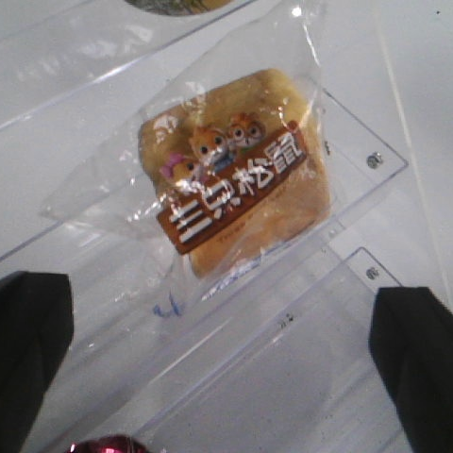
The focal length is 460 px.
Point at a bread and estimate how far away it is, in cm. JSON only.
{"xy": [195, 145], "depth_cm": 17.0}
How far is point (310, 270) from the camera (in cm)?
33.8
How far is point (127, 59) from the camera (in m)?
0.441
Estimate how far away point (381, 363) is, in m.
0.097
